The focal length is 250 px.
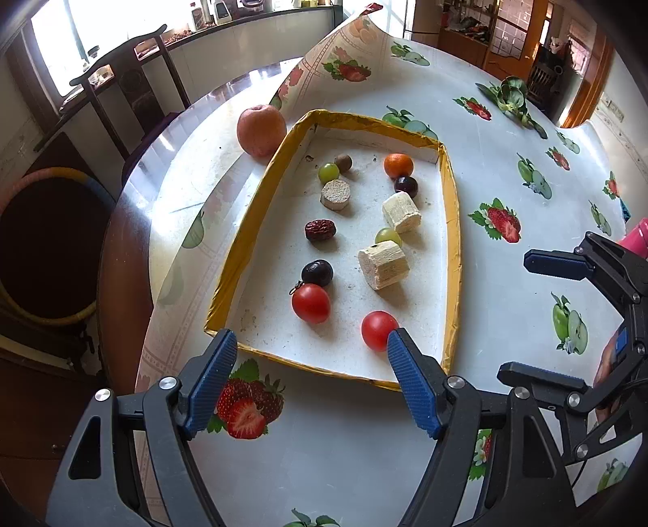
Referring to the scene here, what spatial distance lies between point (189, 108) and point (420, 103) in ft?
1.71

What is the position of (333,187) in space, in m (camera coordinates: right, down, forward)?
(0.022, -0.084, 0.256)

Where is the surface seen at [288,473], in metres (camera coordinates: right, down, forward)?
(-0.020, 0.177, 0.159)

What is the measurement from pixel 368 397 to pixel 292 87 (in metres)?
0.43

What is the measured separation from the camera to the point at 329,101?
1.132ft

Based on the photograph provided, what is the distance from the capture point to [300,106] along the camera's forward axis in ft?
1.13

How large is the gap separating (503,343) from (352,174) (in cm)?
25.4

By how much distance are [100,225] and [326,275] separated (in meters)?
1.16

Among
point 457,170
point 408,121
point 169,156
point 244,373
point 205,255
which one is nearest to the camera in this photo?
point 244,373

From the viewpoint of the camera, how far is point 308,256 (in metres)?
0.24

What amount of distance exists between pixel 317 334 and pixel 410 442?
127 mm

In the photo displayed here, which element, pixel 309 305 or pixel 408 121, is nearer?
pixel 309 305

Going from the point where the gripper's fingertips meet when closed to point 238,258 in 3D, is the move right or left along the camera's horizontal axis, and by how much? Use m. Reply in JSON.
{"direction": "left", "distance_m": 0.061}

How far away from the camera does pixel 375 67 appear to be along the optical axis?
14.10 inches

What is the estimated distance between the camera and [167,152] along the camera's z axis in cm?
39.3

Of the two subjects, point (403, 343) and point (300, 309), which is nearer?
point (403, 343)

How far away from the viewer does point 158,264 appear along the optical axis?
0.928ft

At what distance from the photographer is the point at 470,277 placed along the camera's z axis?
0.22m

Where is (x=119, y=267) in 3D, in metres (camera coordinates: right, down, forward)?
(-0.281, 0.002, 0.284)

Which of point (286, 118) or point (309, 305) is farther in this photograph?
point (286, 118)

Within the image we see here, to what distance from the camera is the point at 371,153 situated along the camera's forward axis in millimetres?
300

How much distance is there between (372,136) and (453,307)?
24.1 centimetres

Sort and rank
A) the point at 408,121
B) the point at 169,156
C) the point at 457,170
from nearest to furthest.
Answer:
the point at 457,170 → the point at 408,121 → the point at 169,156

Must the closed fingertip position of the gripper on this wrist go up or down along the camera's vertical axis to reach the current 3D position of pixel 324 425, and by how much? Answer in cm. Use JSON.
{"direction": "down", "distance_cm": 9.7}

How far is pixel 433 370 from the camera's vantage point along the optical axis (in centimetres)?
7.9

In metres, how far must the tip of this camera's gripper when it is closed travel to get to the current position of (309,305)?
0.06

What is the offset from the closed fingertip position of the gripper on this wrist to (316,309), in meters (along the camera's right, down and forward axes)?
(0.004, -0.001, 0.060)
